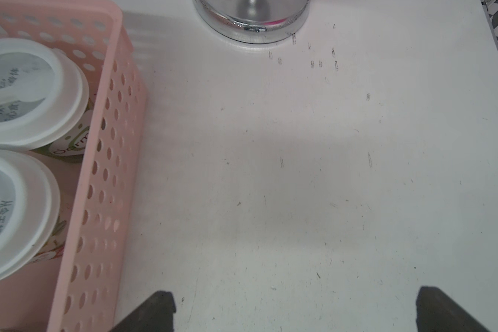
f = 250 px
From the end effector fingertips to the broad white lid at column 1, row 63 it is 0.229 meters.
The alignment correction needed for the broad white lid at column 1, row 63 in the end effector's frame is 0.190 meters left and 0.064 meters up.
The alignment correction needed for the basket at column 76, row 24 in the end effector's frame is 0.157 meters left and 0.086 meters up.
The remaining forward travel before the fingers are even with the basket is 0.144 meters.
